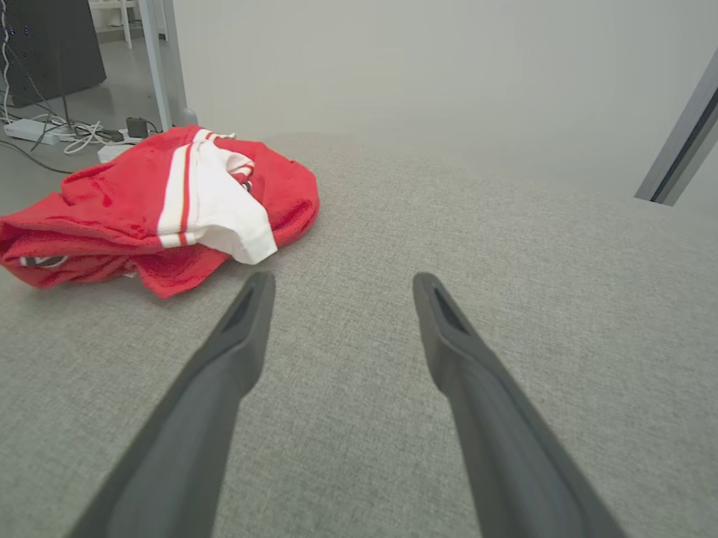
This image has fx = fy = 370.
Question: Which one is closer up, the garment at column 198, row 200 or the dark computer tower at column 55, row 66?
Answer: garment

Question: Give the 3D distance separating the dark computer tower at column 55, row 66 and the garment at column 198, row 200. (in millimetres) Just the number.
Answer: 1991

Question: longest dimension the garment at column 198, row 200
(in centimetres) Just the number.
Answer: 19.4

